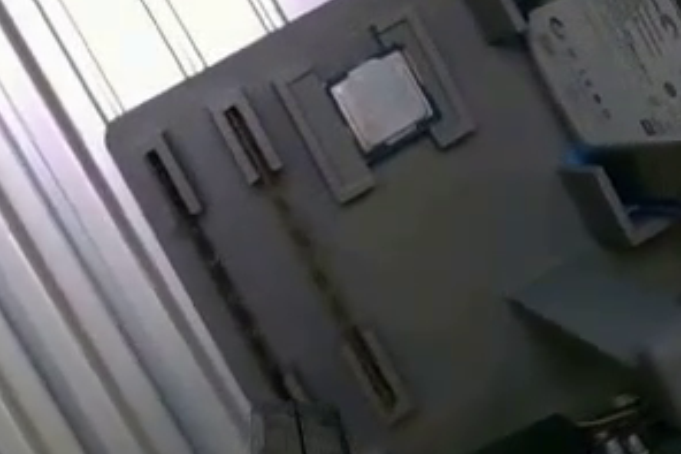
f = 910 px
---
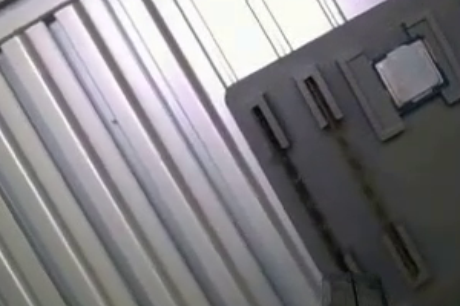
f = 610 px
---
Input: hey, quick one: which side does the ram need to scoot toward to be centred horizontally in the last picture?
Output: left
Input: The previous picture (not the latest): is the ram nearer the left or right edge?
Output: left
